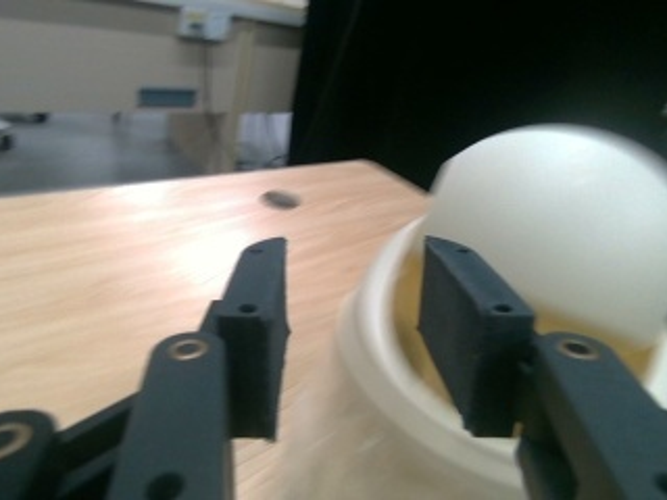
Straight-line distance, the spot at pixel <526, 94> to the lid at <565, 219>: 1.31m.
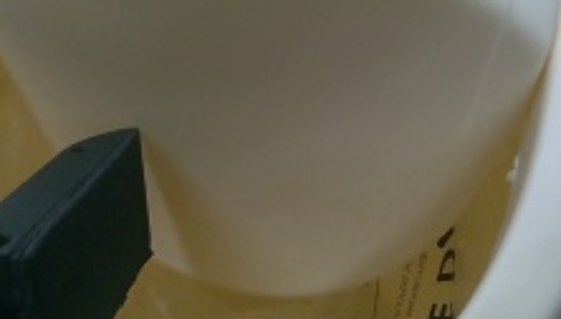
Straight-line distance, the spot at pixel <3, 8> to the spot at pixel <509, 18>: 0.08m.
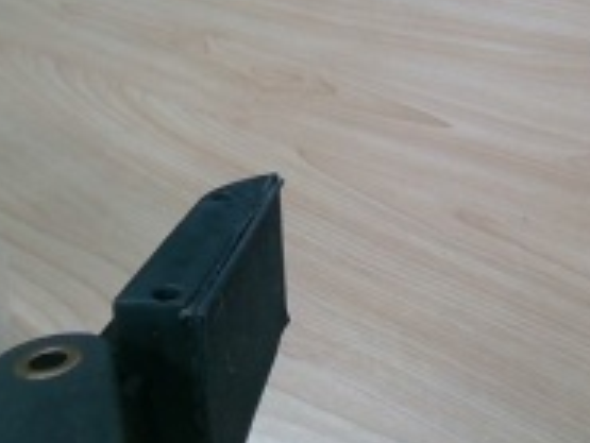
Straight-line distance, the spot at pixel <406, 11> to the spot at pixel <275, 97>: 0.11m.
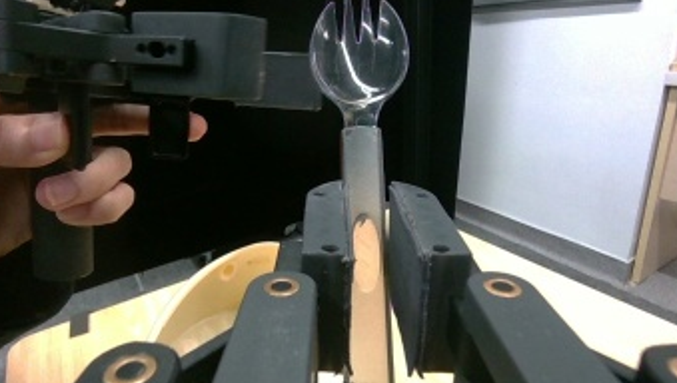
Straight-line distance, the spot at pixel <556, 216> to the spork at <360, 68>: 1.78m.
